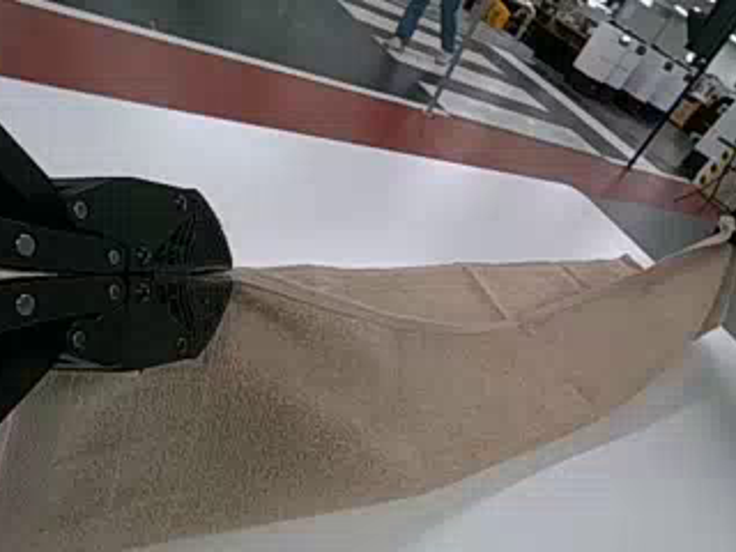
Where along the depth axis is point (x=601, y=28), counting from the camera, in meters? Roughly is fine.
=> 7.35 meters
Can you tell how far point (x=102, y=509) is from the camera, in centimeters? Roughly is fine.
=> 26 centimeters
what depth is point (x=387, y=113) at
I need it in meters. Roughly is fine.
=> 3.30 meters
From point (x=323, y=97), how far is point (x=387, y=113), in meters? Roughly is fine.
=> 0.48 meters
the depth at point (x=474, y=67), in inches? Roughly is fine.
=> 226 inches
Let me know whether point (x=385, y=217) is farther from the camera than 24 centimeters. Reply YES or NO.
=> YES
